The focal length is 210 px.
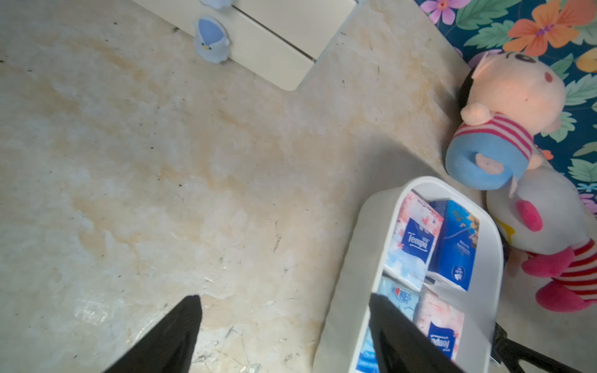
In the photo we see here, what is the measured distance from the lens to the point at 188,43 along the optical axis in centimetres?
19.7

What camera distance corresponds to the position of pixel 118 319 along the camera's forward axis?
0.163 m

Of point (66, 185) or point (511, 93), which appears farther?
point (511, 93)

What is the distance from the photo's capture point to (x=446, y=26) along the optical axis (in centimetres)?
34.5

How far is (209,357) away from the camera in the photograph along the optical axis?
0.183m

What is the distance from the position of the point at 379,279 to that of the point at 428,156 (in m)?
0.207

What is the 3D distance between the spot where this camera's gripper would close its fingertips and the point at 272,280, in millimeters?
118

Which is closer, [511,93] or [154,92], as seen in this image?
[154,92]

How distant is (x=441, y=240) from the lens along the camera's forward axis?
0.204 meters

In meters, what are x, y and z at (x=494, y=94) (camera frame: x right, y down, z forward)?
(0.252, -0.107, 0.256)

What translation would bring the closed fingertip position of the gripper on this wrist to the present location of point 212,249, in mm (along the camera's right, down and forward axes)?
(-71, 2, 95)

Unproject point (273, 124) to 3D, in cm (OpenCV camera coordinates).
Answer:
(-1.8, -6.2, 21.9)

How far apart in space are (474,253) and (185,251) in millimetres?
286

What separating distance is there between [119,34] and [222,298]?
234 mm

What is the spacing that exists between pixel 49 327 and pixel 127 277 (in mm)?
54

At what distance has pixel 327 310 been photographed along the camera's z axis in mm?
223

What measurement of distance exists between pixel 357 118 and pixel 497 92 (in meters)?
0.172

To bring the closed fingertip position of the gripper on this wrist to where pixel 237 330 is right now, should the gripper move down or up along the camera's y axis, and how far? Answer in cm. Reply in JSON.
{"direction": "down", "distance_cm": 7.3}

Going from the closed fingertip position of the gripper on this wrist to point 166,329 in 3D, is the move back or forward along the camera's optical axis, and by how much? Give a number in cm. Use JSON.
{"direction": "back", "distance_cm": 2.2}

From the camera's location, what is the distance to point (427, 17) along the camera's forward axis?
31.9 cm

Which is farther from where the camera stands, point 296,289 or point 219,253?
point 296,289

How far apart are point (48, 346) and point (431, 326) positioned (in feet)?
1.000

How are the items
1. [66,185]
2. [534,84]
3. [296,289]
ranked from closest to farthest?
1. [66,185]
2. [296,289]
3. [534,84]

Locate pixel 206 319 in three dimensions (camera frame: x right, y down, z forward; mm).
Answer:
(-73, 109, 184)

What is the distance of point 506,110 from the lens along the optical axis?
25.2 centimetres

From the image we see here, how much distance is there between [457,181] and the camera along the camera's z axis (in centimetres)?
29.4

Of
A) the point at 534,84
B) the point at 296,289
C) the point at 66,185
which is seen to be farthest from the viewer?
the point at 534,84
